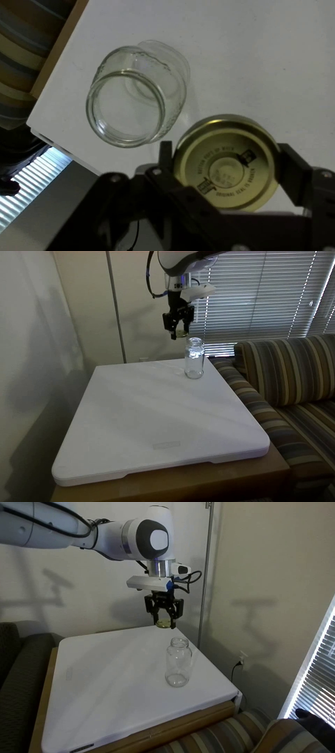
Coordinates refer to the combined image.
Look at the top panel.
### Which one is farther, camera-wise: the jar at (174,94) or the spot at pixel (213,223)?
the jar at (174,94)

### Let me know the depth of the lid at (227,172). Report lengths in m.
0.145 m

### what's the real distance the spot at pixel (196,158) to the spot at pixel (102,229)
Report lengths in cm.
7.3 cm

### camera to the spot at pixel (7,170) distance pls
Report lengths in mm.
716 mm

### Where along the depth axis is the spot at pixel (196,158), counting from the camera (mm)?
148 mm

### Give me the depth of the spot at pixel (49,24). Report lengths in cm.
40.0 cm

